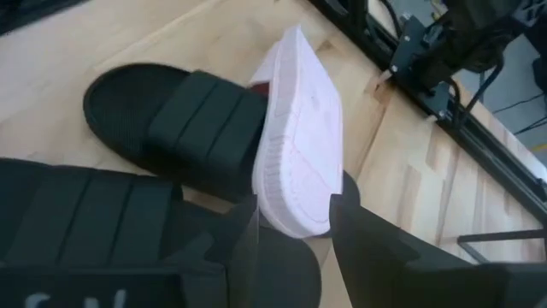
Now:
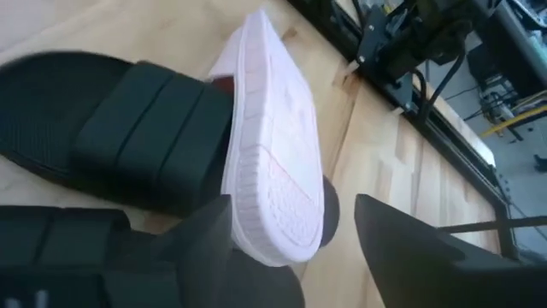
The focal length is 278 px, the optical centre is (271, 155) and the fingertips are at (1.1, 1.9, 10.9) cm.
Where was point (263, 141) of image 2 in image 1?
[288, 133]
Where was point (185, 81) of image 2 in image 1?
[228, 87]
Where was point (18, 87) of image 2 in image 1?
[111, 90]
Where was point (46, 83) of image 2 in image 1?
[129, 87]
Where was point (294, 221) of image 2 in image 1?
[312, 201]
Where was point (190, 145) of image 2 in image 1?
[230, 137]
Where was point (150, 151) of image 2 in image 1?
[200, 140]
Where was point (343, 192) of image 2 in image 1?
[367, 189]
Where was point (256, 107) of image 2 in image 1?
[285, 107]
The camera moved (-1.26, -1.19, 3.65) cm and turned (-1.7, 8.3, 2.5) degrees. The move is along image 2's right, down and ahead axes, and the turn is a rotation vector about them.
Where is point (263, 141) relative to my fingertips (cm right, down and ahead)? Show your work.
Match in image 1: (288, 133)
Lens distortion: small
With the camera's turn undone = (288, 133) rotated by (1.7, -8.3, -2.5) degrees = (246, 125)
Disparity in x = 246 - 263 = -17 px
Pixels from centre = 246 - 271 = -25 px
Depth = (focal length * move right - pixels from centre * move ahead) / disparity = (278 * (-1.26) - (-25) * 3.65) / (-17) = (-350.28 - (-91.25)) / (-17) = -259.03 / (-17) = 15.2 cm
Right of the camera = (x - centre x) * depth / focal length = (263 - 271) * 15.2 / 278 = -0.4 cm
Down from the camera = (y - centre y) * depth / focal length = (141 - 155) * 15.2 / 278 = -0.8 cm
From the fingertips = (right, down, depth) - fingertips = (-0.4, -0.8, 15.2) - (1.1, 1.9, 10.9) = (-1.5, -2.7, 4.3) cm
Between the fingers? no
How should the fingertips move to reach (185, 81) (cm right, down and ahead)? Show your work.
Match in image 1: (228, 87)
Lens distortion: small
With the camera's turn undone = (228, 87) rotated by (1.7, -8.3, -2.5) degrees = (182, 79)
Disparity in x = 182 - 185 = -3 px, too small to triangulate
Estimated depth ≈ 18.8 cm
Right of the camera = (x - centre x) * depth / focal length = (185 - 271) * 18.8 / 278 = -5.8 cm
Down from the camera = (y - centre y) * depth / focal length = (81 - 155) * 18.8 / 278 = -5.0 cm
From the fingertips = (right, down, depth) - fingertips = (-5.8, -5.0, 18.8) - (1.1, 1.9, 10.9) = (-6.9, -6.9, 7.9) cm
Between the fingers? no
